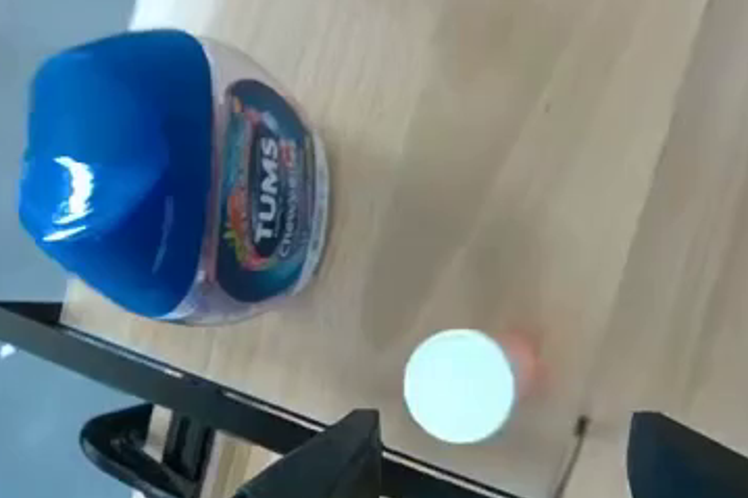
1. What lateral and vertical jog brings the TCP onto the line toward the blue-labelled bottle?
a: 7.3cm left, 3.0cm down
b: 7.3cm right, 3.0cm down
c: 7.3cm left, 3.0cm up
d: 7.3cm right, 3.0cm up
c
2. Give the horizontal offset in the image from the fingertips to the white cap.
1.0cm left.
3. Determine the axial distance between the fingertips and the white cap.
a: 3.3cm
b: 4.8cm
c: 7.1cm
b
